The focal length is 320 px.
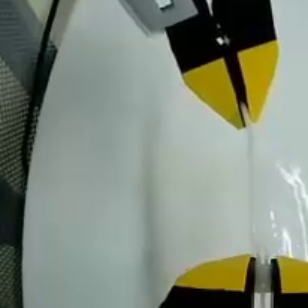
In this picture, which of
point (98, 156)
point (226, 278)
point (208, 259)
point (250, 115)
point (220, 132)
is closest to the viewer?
point (226, 278)

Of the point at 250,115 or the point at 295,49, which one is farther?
the point at 295,49

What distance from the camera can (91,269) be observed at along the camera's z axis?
0.189 m

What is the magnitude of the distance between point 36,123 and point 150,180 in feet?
0.338

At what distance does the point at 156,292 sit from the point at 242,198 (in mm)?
93

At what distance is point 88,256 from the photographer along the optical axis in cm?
19.2

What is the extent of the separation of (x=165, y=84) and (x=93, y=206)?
0.383 ft

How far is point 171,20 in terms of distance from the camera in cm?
13.4

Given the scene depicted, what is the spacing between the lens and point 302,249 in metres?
0.208

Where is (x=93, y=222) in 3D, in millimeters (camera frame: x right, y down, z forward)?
(-41, 44, 202)

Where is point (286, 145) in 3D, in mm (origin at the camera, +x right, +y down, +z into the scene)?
(110, -5, 247)

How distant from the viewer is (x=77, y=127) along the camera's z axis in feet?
0.755

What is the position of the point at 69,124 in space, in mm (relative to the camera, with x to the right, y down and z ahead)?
(-64, -19, 230)

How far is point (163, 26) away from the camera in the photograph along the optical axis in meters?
0.136

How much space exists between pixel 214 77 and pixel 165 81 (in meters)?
0.113

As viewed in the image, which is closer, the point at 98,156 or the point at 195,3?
the point at 195,3

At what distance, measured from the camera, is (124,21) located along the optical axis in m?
0.284

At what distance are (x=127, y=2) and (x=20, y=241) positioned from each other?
0.167 m

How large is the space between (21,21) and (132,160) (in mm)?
146

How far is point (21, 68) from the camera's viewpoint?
0.787ft

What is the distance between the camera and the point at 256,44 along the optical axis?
140mm

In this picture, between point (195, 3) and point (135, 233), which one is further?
point (135, 233)

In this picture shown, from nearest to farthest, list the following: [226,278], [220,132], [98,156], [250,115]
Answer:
[226,278] → [250,115] → [98,156] → [220,132]
